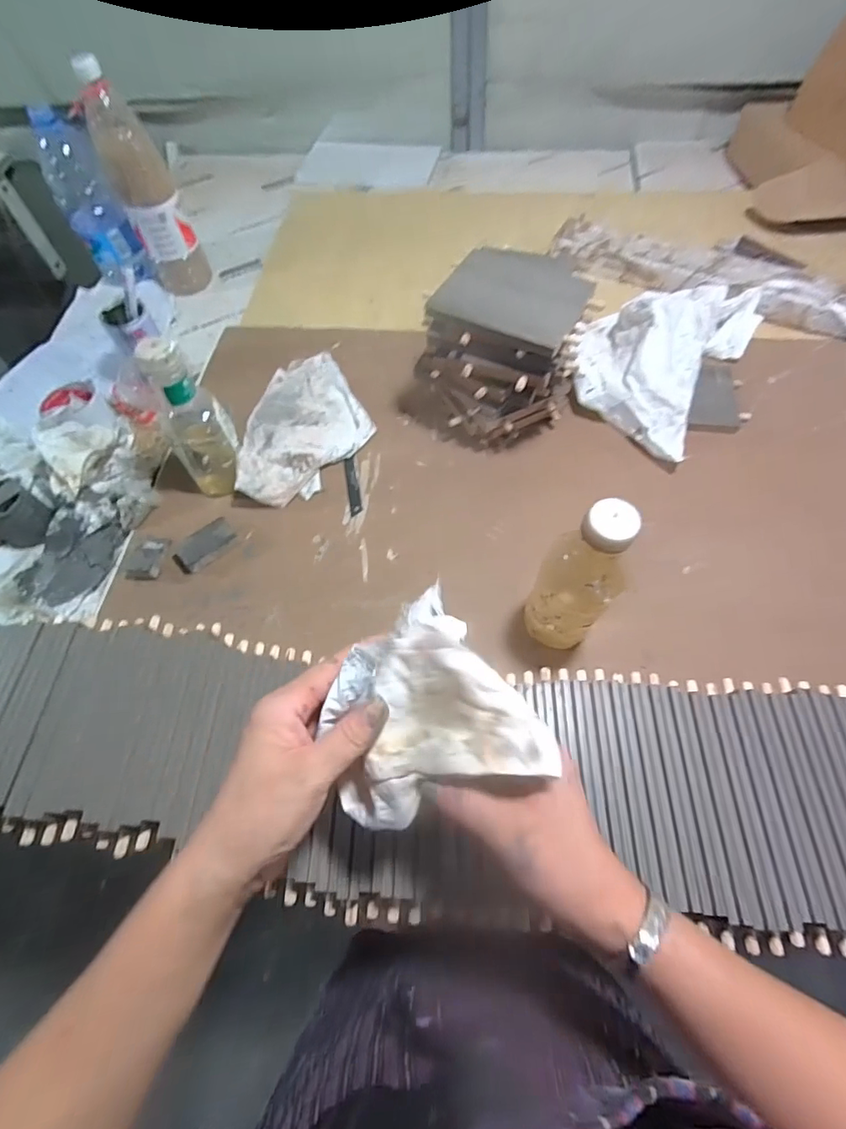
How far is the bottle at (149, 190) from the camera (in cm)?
79.7
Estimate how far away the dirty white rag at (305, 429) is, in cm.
69.0
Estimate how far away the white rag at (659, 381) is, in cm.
69.0
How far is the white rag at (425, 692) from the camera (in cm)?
30.4
